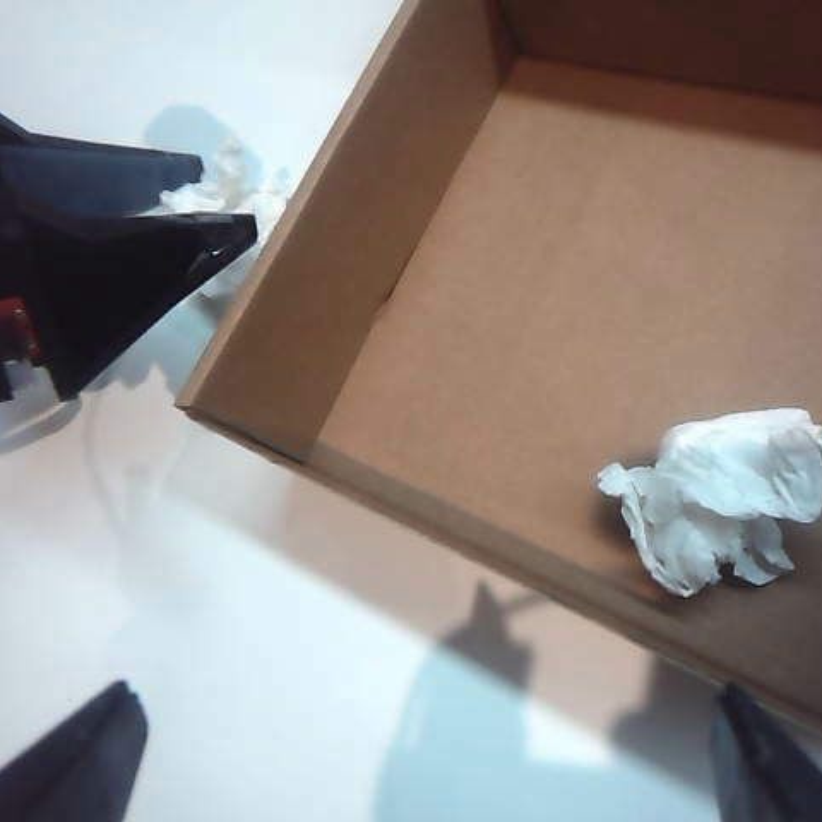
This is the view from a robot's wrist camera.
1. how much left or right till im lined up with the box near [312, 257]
It's 5.5 centimeters to the left.
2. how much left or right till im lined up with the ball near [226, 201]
It's 10.6 centimeters to the left.
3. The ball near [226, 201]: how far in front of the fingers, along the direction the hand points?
24.6 centimeters or so.
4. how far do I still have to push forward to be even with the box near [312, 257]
The box near [312, 257]: 17.3 centimeters.
